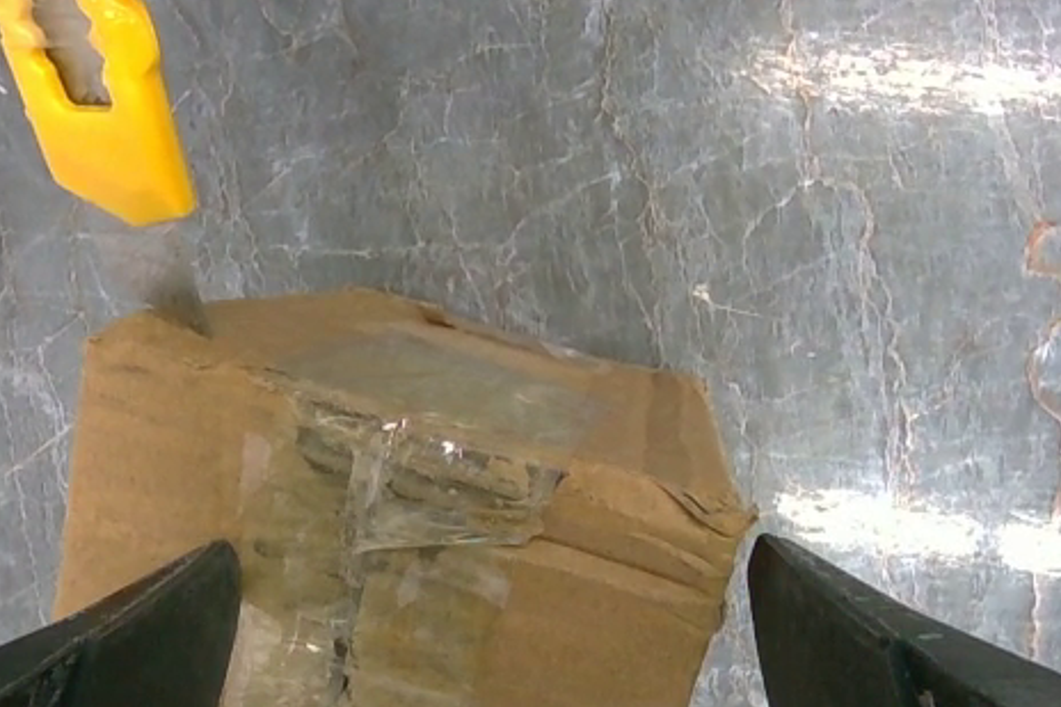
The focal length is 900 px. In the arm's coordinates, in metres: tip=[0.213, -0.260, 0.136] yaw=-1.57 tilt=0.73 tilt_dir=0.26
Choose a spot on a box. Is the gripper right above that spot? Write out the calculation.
Box: at (485, 527)
Where the gripper would land: (500, 552)
Error right in the picture ≈ -0.002 m
Error up in the picture ≈ 0.004 m
Picture right, in the arm's axes = (cos(yaw), sin(yaw)) = (cos(-1.57), sin(-1.57)) = (0.001, -1.000)
Picture up, in the arm's axes = (-sin(yaw), cos(yaw)) = (1.000, 0.001)
Move = error right × picture right + error up × picture up = -0.002 × (0.001, -1.000) + 0.004 × (1.000, 0.001) = (0.004, 0.002) m
Target = tip + move = (0.213, -0.260) + (0.004, 0.002) = (0.217, -0.258) m
Distance to move = √(0.004² + 0.002²) = 0.004 m
Lined up (within 0.02 m)? 0.004 < 0.02, so yes
